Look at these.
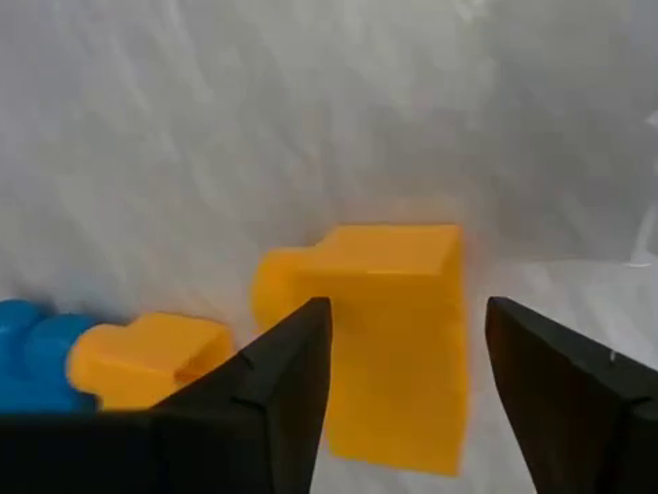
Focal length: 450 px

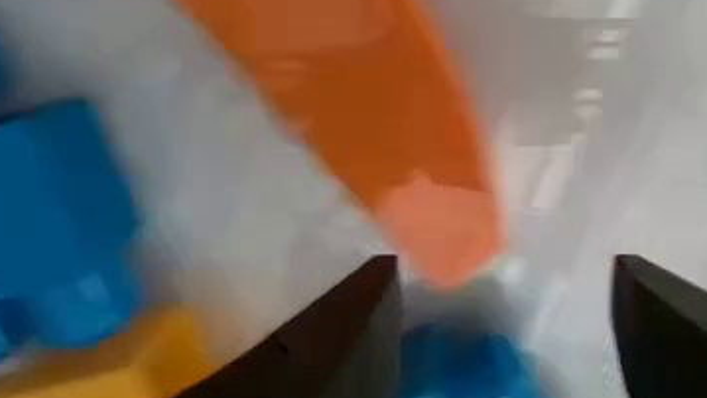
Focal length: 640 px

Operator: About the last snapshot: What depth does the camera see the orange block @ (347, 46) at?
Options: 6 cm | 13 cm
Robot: 13 cm
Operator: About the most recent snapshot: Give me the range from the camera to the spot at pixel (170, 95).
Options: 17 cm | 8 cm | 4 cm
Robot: 17 cm
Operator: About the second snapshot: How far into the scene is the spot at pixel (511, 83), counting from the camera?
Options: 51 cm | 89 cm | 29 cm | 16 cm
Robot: 16 cm
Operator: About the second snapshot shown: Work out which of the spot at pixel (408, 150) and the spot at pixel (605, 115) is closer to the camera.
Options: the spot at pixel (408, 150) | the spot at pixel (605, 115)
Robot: the spot at pixel (408, 150)
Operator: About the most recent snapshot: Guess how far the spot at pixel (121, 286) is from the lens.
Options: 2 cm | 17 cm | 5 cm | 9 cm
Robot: 17 cm
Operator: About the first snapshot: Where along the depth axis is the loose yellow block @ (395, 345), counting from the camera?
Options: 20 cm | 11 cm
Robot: 11 cm
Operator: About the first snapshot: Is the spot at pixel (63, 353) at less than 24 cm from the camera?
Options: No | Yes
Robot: Yes
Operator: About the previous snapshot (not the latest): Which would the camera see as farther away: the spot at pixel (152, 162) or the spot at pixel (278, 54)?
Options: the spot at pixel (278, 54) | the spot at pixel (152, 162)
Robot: the spot at pixel (152, 162)
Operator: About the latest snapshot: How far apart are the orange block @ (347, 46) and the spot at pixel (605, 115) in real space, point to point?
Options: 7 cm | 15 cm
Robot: 7 cm
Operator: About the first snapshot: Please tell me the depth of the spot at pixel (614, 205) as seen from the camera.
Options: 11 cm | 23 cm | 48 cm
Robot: 11 cm
